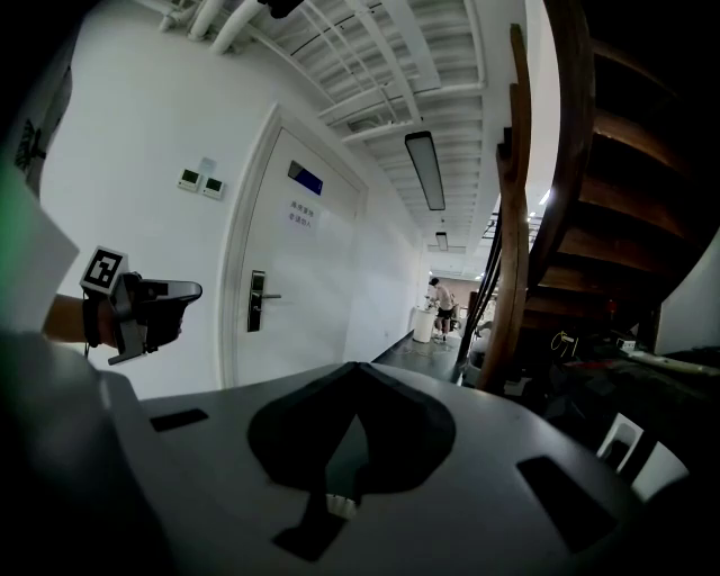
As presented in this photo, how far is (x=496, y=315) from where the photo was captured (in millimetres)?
918

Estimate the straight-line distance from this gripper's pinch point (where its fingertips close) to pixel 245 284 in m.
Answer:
0.89

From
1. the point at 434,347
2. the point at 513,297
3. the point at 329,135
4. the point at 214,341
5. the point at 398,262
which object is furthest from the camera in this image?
the point at 434,347

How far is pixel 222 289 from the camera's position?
657 millimetres

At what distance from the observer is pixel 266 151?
70.8cm

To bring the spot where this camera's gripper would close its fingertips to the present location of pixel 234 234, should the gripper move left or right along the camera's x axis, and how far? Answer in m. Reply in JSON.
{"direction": "left", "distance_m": 0.578}

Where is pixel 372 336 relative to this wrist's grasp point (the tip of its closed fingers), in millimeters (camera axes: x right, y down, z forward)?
(187, 663, 2077)

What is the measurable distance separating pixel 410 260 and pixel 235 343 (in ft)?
10.05

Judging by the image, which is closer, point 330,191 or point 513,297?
point 513,297

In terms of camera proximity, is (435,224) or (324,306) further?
(435,224)

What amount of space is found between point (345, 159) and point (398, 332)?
9.610 ft

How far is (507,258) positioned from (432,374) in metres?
2.02

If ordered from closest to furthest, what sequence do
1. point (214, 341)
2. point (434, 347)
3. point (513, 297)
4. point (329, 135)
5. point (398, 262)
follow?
point (214, 341) → point (513, 297) → point (329, 135) → point (398, 262) → point (434, 347)

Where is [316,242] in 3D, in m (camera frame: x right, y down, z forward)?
(-0.302, -0.288, 1.161)

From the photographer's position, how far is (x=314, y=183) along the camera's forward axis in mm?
1055

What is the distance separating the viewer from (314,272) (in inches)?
46.65

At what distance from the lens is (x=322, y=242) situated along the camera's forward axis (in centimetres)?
121.1

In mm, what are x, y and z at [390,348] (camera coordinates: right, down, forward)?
(595, 1231, 3048)

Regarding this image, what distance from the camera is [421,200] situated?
241.9 centimetres

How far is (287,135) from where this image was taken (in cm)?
79.5

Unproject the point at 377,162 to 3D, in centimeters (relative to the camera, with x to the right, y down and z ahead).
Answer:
(21.0, -140.4, 172.5)

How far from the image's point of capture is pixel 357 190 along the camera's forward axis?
1.48 metres

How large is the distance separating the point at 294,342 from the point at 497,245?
1.91m

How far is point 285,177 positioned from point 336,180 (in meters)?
0.49

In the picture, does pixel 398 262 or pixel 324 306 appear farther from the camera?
pixel 398 262

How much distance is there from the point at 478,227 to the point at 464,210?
1.675 ft

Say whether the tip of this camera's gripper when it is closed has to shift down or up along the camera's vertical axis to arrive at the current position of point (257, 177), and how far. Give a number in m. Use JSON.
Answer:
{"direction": "up", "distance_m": 0.597}
